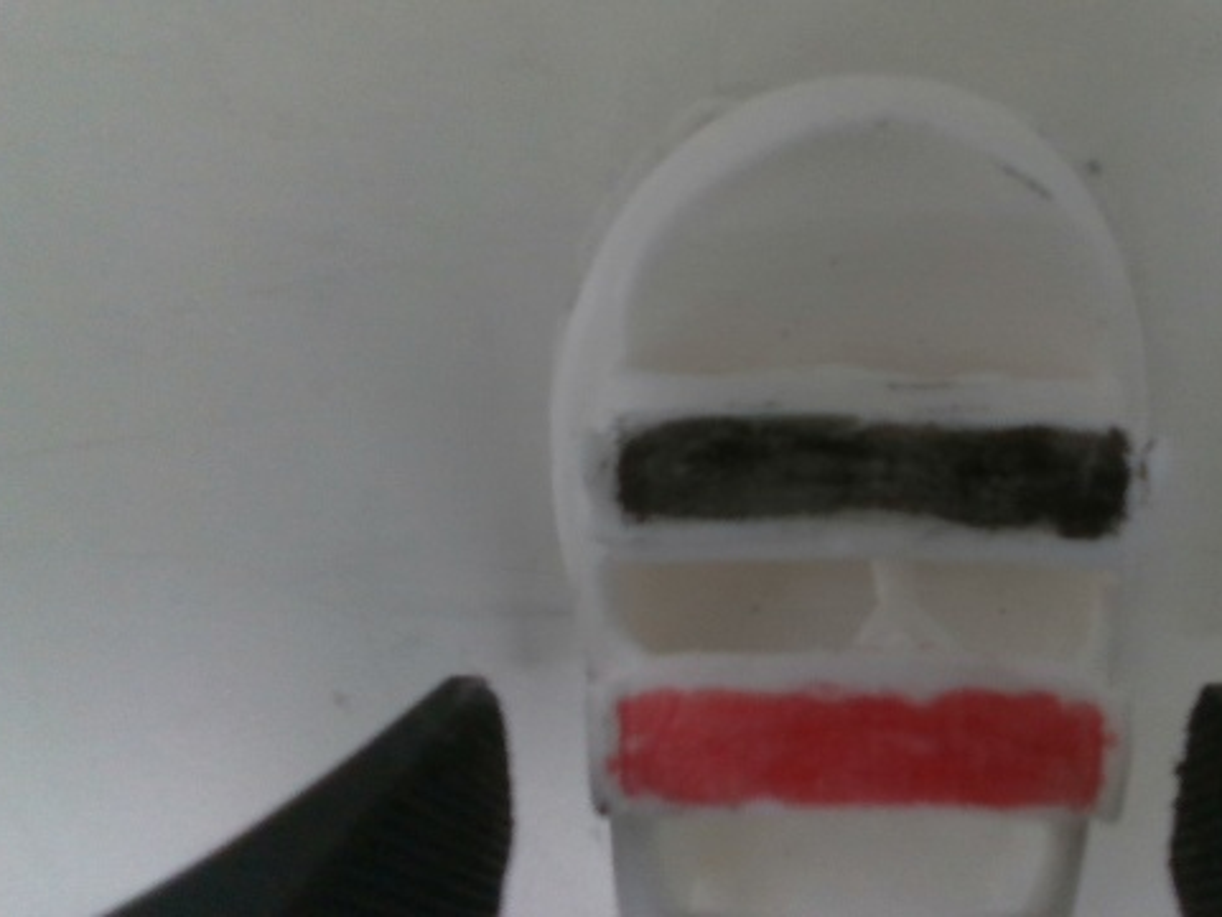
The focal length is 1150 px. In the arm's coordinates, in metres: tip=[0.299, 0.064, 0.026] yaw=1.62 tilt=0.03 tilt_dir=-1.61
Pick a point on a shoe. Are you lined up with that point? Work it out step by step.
Shoe: at (854, 561)
Where the gripper would land: (846, 763)
Gap right in the picture ≈ 0.000 m
Gap up in the picture ≈ 0.025 m
Picture right, in the arm's axes = (cos(yaw), sin(yaw)) = (cos(1.62), sin(1.62)) = (-0.049, 0.999)
Picture up, in the arm's axes = (-sin(yaw), cos(yaw)) = (-0.999, -0.049)
Move = gap right × picture right + gap up × picture up = 0.000 × (-0.049, 0.999) + 0.025 × (-0.999, -0.049) = (-0.025, -0.001) m
New position = tip + move = (0.299, 0.064) + (-0.025, -0.001) = (0.274, 0.063) m
Distance to move = √((-0.025)² + (-0.001)²) = 0.025 m
Lined up (within 0.02 m)? 0.025 ≥ 0.02, so no
